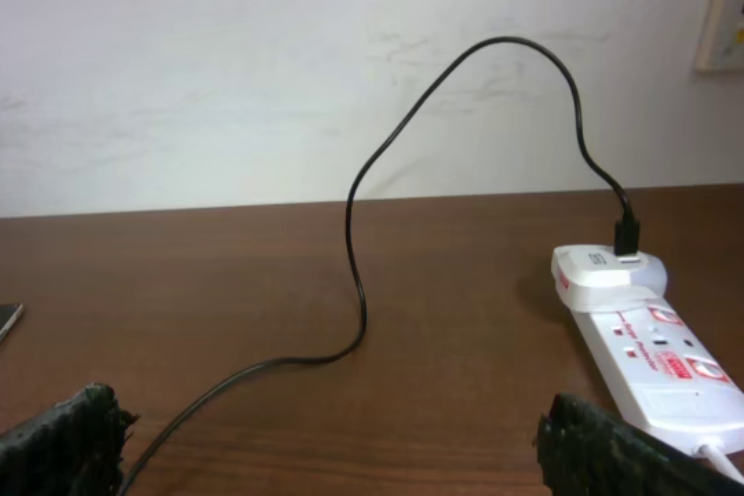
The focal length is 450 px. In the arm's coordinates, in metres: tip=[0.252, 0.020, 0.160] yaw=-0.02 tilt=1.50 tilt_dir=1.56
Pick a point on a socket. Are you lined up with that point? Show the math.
Socket: at (645, 343)
Spot straight below the gripper: below the picture
Gap right in the picture ≈ 0.191 m
Gap up in the picture ≈ 0.166 m
Picture right, in the arm's axes = (cos(yaw), sin(yaw)) = (cos(-0.02), sin(-0.02)) = (1.000, -0.020)
Picture up, in the arm's axes = (-sin(yaw), cos(yaw)) = (0.020, 1.000)
Move = gap right · picture right + gap up · picture up = 0.191 · (1.000, -0.020) + 0.166 · (0.020, 1.000) = (0.194, 0.162) m
New position = tip + move = (0.252, 0.020) + (0.194, 0.162) = (0.446, 0.182) m
Length of the move = √(0.194² + 0.162²) = 0.253 m
Lined up (within 0.02 m)? 0.253 ≥ 0.02, so no
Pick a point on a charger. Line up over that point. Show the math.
Charger: at (354, 276)
Spot straight below the gripper: below the picture
Gap right in the picture ≈ -0.004 m
Gap up in the picture ≈ 0.310 m
Picture right, in the arm's axes = (cos(yaw), sin(yaw)) = (cos(-0.02), sin(-0.02)) = (1.000, -0.020)
Picture up, in the arm's axes = (-sin(yaw), cos(yaw)) = (0.020, 1.000)
Move = gap right · picture right + gap up · picture up = -0.004 · (1.000, -0.020) + 0.310 · (0.020, 1.000) = (0.002, 0.310) m
New position = tip + move = (0.252, 0.020) + (0.002, 0.310) = (0.254, 0.330) m
Length of the move = √(0.002² + 0.310²) = 0.310 m
Lined up before moving (within 0.02 m)? 0.310 ≥ 0.02, so no
